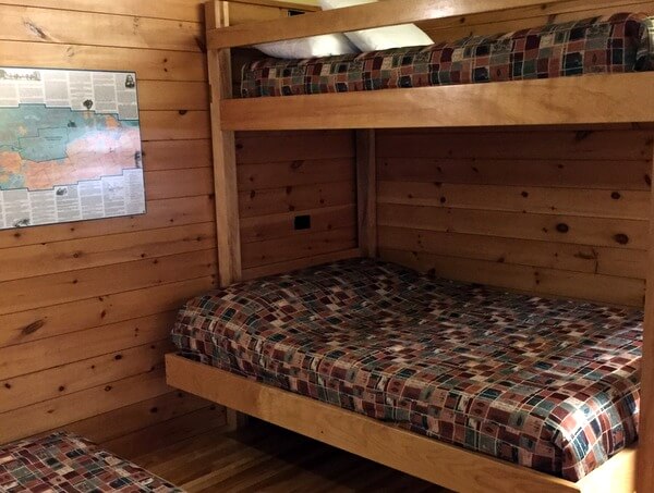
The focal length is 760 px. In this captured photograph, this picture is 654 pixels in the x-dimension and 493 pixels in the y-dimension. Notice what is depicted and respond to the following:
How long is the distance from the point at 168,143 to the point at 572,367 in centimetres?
167

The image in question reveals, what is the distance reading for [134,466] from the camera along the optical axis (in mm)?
2309

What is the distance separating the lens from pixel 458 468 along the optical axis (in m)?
1.95

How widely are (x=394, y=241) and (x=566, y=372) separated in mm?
1637

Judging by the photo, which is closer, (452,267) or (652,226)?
(652,226)

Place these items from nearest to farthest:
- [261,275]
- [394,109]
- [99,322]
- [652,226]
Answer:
[652,226]
[394,109]
[99,322]
[261,275]

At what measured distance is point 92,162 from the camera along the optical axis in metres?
2.66

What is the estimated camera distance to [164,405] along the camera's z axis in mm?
2998

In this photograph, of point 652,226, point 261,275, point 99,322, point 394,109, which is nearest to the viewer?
point 652,226

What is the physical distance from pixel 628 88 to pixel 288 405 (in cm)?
136

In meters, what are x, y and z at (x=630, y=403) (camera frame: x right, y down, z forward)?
(0.78, 0.40, 1.95)

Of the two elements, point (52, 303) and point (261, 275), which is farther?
point (261, 275)

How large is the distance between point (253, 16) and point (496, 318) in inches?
60.6

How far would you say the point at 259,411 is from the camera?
2537 mm

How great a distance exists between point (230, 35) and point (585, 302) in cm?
170

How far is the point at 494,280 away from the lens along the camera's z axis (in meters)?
3.25

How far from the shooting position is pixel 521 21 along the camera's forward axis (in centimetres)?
302

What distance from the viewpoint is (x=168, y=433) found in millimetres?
3002

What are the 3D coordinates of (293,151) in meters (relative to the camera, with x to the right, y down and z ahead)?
(-0.15, -0.41, 3.32)

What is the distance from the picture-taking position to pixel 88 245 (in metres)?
2.69

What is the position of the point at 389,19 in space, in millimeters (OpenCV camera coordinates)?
(189, -688, 2295)

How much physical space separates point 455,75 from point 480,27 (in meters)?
1.05

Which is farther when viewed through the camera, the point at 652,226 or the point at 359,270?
the point at 359,270
